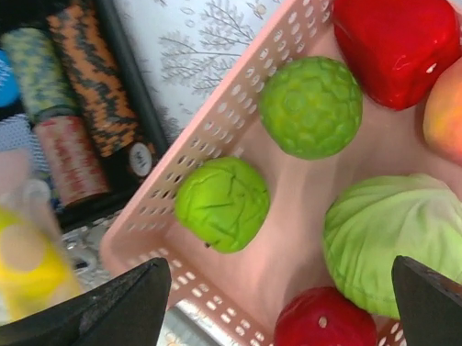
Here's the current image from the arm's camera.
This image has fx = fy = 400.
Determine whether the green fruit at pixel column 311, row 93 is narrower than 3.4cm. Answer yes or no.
No
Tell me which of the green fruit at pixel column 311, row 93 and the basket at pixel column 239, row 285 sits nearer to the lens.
The green fruit
